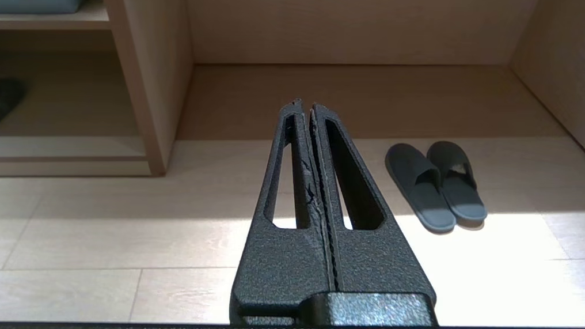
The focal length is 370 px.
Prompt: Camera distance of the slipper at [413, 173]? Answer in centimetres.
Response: 91.9 cm

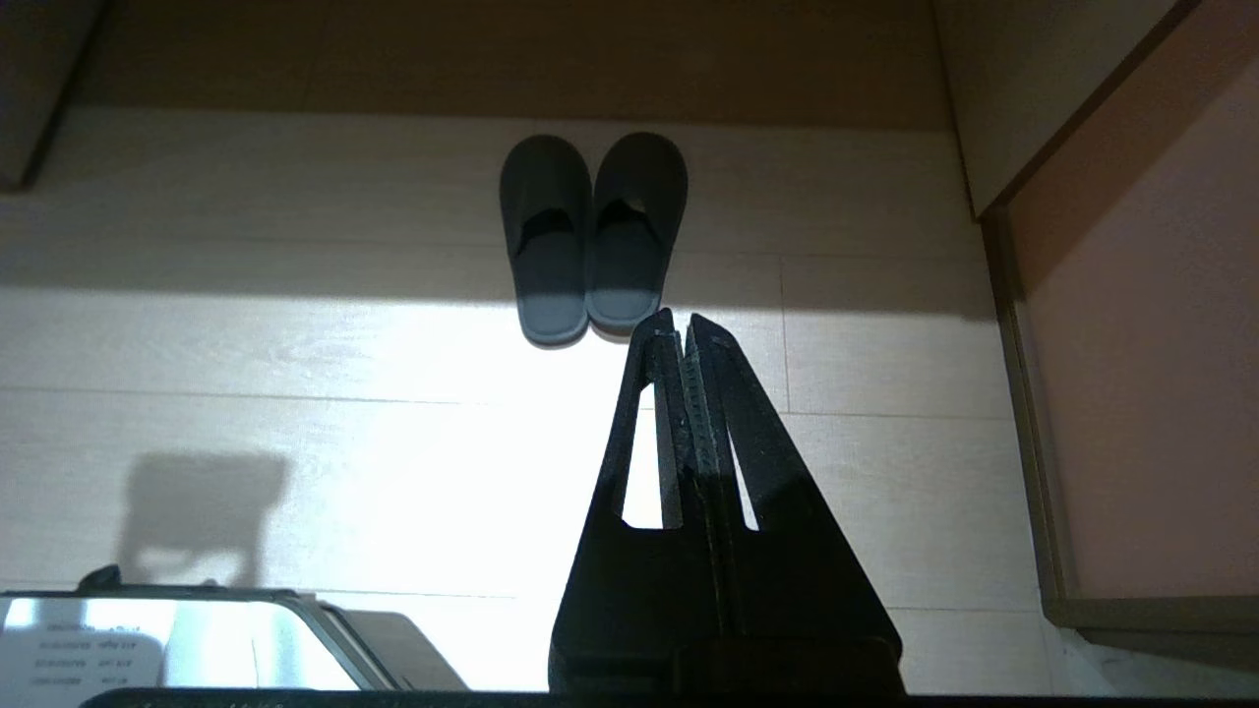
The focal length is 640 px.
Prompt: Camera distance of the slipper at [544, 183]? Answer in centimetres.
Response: 73.0 cm

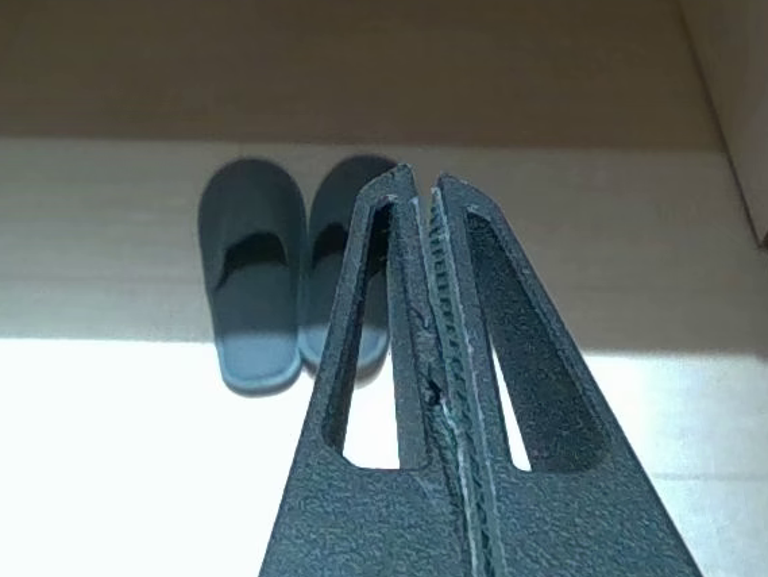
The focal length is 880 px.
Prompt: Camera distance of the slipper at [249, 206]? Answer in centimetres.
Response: 86.1 cm

